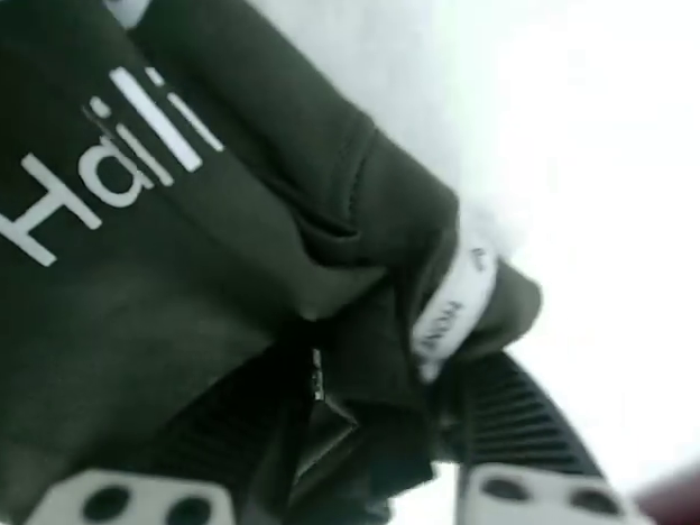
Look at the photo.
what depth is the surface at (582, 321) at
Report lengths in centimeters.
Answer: 12.6cm.
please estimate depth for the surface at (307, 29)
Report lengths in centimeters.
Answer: 10.0cm.
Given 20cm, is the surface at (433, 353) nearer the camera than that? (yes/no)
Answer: Yes.
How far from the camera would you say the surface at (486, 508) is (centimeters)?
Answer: 7.3cm.
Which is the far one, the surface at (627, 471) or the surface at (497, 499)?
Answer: The surface at (627, 471).
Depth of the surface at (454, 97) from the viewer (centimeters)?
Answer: 10.4cm.
